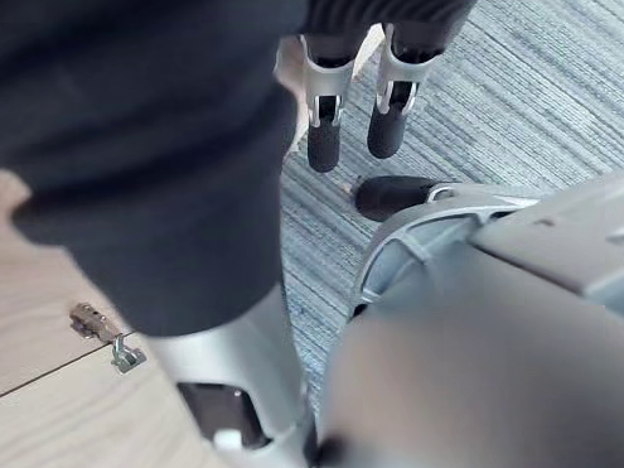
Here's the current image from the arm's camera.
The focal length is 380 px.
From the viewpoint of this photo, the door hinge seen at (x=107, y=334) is 438 mm away.
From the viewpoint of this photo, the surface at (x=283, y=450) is 80 mm away.
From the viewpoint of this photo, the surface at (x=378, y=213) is 567 mm away.
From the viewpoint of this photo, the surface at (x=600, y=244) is 85 mm away.
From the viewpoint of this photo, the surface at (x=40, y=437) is 279 mm away.
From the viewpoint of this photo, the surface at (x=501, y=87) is 582 mm away.
